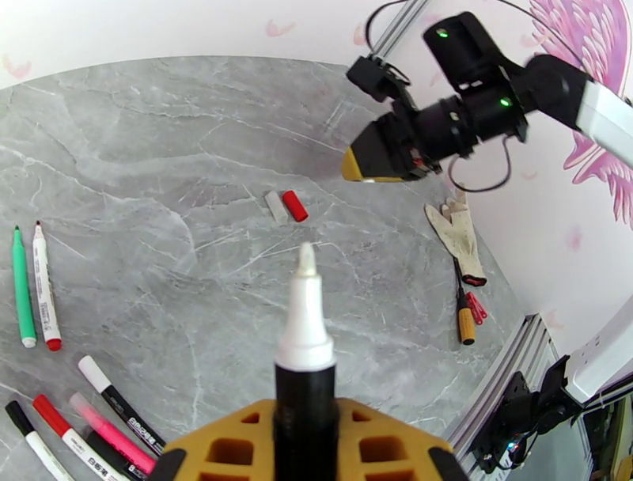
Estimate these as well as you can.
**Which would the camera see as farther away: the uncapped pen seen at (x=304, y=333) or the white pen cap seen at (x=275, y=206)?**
the white pen cap

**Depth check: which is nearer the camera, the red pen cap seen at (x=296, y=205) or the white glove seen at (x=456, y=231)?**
the red pen cap

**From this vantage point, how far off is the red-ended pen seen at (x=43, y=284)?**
~216 millimetres

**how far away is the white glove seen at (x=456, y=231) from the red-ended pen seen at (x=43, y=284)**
~582 millimetres

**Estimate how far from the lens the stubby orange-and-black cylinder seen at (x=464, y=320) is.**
~439 millimetres

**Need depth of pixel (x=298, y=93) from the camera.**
~559 millimetres

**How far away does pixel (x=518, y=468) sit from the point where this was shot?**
~361 millimetres

